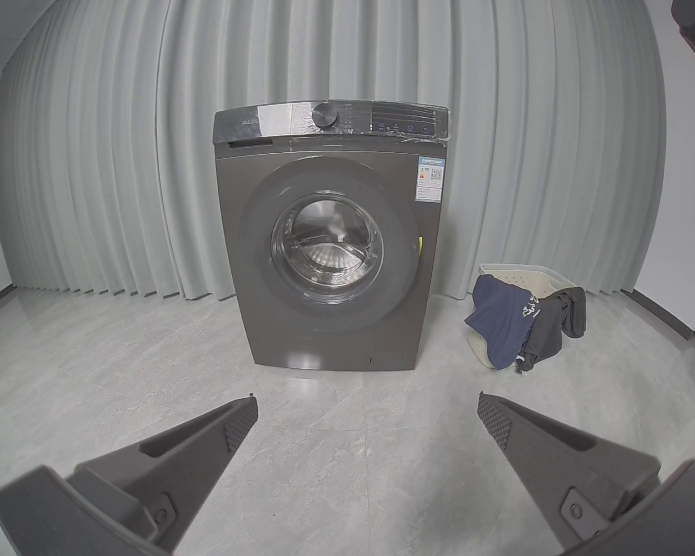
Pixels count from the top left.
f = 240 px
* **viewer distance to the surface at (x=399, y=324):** 28.3 in
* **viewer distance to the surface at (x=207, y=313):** 46.2 in
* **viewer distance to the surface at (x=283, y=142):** 20.2 in
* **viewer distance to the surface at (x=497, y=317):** 26.5 in
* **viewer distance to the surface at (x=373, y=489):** 18.0 in
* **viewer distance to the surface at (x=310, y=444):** 22.7 in
